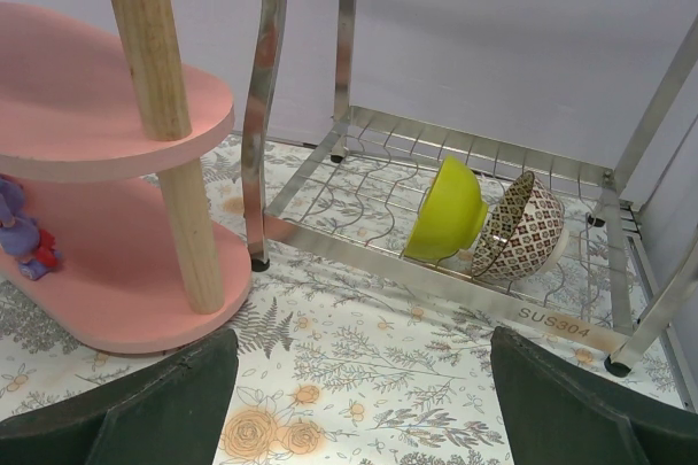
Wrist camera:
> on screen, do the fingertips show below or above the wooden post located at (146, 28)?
In the camera image, the fingertips are below the wooden post located at (146, 28).
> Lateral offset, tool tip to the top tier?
About 19.4 cm left.
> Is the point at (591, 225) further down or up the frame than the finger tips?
The point at (591, 225) is further up in the frame.
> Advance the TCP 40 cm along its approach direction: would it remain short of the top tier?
no
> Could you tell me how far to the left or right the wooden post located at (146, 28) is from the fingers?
Probably 11.9 cm left.
